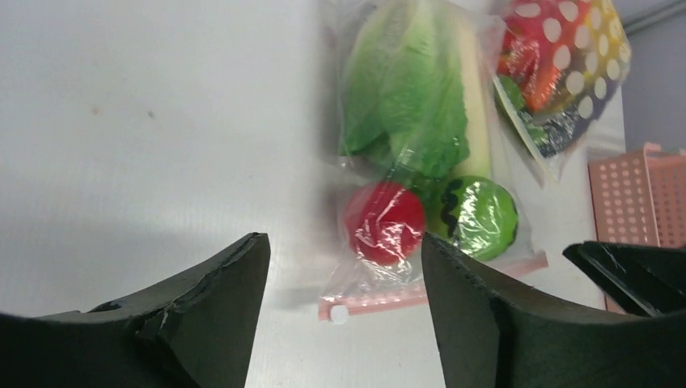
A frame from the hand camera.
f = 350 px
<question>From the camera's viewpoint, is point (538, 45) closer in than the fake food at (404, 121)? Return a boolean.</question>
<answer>false</answer>
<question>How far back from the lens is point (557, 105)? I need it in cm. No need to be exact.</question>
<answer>Roughly 48cm from the viewpoint.</answer>
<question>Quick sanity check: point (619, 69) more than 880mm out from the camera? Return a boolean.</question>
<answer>false</answer>
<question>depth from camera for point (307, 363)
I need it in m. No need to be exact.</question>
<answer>That's 0.32m.</answer>
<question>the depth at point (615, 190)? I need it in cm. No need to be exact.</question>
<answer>Roughly 58cm from the viewpoint.</answer>
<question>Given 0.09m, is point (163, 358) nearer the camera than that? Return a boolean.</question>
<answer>true</answer>
